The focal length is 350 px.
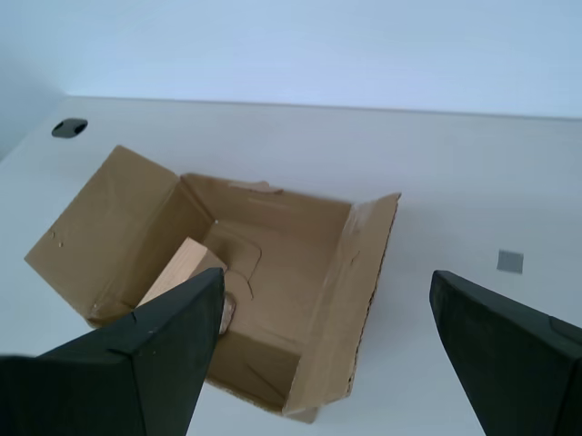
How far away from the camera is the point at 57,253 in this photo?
0.341 m

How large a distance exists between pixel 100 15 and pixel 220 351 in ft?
1.911

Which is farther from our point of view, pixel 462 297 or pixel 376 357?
pixel 376 357

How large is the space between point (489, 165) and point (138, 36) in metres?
0.596

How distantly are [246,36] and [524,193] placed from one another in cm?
44.1

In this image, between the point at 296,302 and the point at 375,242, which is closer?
the point at 375,242

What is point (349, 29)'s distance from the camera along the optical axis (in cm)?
46.8

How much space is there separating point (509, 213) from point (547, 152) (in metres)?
0.110

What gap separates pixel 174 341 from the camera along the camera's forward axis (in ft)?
0.239

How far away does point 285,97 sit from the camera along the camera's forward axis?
61.4cm

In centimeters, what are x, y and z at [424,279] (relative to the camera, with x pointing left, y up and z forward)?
(-14.4, -6.8, 39.9)

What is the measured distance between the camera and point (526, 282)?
370 mm

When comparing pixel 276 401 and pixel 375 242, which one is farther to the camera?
pixel 276 401

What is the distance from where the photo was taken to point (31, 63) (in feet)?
2.530

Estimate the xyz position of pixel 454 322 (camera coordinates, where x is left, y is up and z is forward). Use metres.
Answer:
(-0.041, -0.027, 0.091)

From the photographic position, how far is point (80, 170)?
67.8 centimetres

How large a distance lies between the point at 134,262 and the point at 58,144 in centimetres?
52.6

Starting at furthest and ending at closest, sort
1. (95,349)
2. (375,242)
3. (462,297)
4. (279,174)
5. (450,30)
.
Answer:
(279,174), (450,30), (375,242), (462,297), (95,349)

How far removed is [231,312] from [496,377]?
0.376 meters

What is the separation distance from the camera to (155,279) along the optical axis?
0.429 meters

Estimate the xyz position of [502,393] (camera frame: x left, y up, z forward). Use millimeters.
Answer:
(-43, -37, 74)

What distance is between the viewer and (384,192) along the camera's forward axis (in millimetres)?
477

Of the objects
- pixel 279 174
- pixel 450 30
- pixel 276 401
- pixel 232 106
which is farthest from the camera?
pixel 232 106
